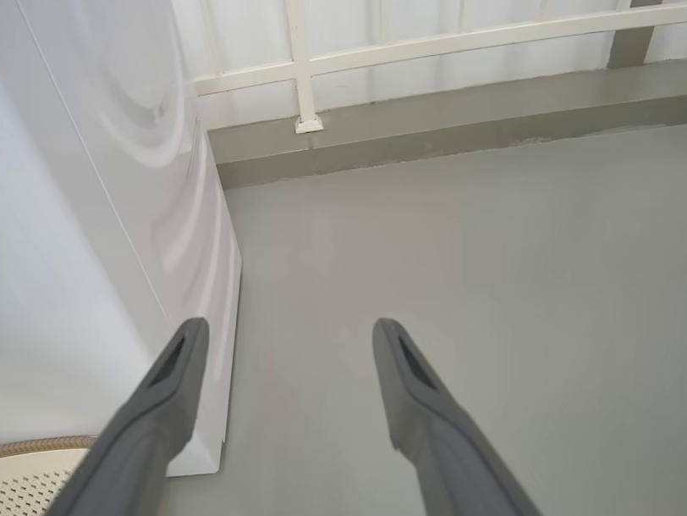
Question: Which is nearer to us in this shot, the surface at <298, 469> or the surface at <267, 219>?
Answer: The surface at <298, 469>, it seems.

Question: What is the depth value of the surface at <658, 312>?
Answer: About 68.2 cm from the camera.

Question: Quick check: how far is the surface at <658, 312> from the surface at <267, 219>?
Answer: The distance is about 74.9 cm.

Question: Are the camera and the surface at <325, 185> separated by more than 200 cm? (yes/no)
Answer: no

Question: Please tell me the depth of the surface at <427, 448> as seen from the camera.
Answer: 7.6 cm or so.

